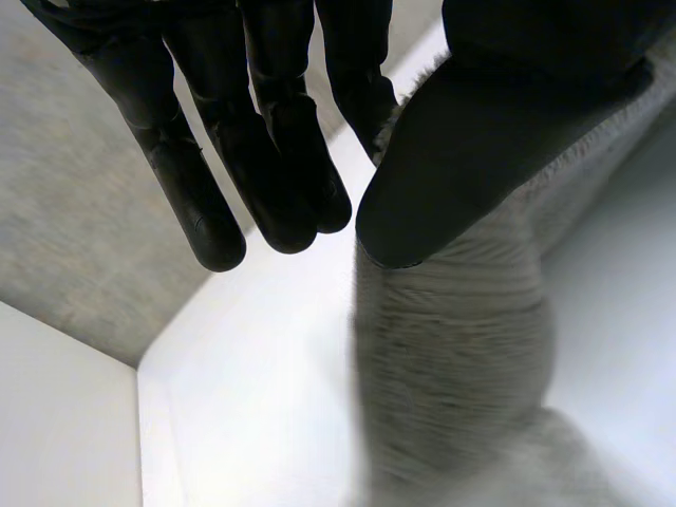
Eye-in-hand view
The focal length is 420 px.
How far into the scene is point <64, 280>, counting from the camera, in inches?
26.1
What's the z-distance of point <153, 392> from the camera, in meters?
0.629
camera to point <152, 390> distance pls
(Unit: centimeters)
63.7
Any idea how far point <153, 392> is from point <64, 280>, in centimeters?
23.4
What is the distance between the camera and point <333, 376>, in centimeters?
39.4
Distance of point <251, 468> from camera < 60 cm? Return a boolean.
true
